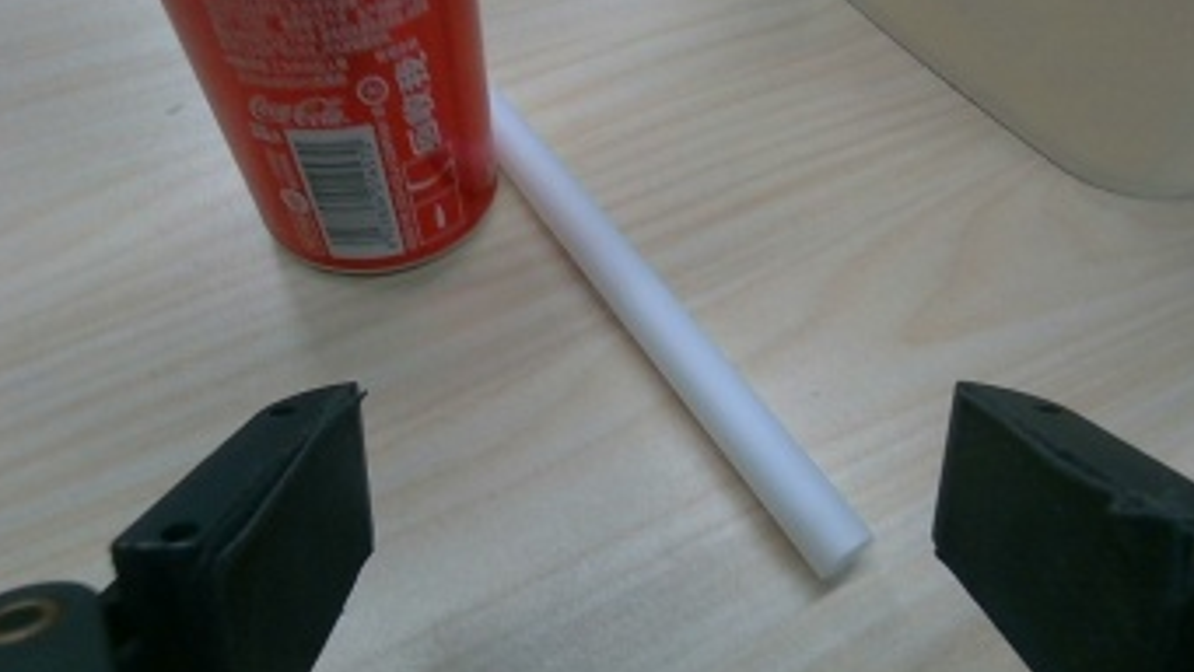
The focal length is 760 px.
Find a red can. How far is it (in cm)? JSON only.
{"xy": [341, 103], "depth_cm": 13.4}
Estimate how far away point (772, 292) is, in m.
0.175
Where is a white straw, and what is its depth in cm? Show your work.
Location: (681, 355)
Opposite edges: (643, 349), (687, 314)
Apparent span = √((687 − 643)² + (349 − 314)²) = 56 px
Actual span ≈ 1.2 cm
Distance from the camera = focal length × actual span / apparent span = 760 × 1.2 / 56 = 16.3 cm
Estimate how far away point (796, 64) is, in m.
0.225
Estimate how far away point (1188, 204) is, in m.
0.196
